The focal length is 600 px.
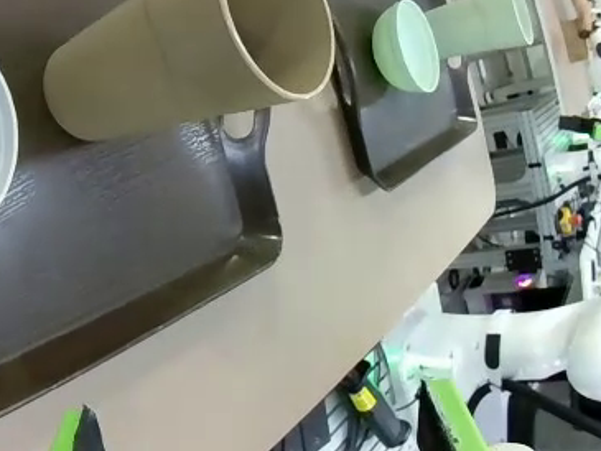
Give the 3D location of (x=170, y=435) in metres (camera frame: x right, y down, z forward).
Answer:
(-0.099, 0.167, 0.446)

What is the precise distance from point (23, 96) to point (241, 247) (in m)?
0.240

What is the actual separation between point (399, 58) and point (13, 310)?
1.808 ft

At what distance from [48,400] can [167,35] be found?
9.41 inches

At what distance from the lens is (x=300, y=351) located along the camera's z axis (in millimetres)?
627

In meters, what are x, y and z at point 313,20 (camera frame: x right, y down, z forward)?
(0.009, -0.113, 0.318)

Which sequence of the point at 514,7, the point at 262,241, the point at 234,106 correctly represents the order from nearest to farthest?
the point at 234,106 → the point at 262,241 → the point at 514,7

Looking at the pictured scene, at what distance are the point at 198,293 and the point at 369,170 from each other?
364 mm

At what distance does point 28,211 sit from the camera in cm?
34.3

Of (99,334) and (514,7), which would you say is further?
(514,7)

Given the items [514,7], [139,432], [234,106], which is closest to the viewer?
[234,106]

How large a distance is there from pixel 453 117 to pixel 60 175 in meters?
0.749

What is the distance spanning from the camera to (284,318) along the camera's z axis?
1.976 ft

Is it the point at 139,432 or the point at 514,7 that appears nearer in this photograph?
the point at 139,432

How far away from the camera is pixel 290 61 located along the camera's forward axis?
320 millimetres

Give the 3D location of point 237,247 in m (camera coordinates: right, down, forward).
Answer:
(-0.055, 0.020, 0.523)

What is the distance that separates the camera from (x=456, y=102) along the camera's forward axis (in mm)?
998

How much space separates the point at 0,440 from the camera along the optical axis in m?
0.312

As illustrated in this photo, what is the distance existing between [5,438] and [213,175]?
11.16 inches

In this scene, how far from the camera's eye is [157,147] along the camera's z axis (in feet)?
1.485

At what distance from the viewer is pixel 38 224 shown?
1.150 ft

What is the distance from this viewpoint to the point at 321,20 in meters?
0.316

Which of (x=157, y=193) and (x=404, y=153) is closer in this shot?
(x=157, y=193)
